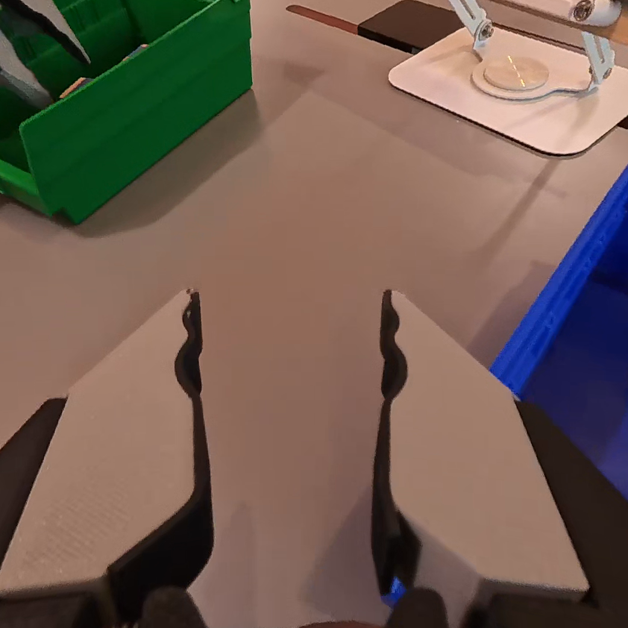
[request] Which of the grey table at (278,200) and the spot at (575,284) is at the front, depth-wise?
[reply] I'd say the spot at (575,284).
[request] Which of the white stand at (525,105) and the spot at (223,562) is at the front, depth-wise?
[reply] I'd say the spot at (223,562).
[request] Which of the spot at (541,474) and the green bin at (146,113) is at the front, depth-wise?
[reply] I'd say the spot at (541,474).
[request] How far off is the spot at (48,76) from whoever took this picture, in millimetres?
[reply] 541 millimetres or so.
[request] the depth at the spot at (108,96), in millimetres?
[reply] That's 399 millimetres.
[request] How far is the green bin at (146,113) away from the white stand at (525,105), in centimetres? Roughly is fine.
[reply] About 36 centimetres apart.
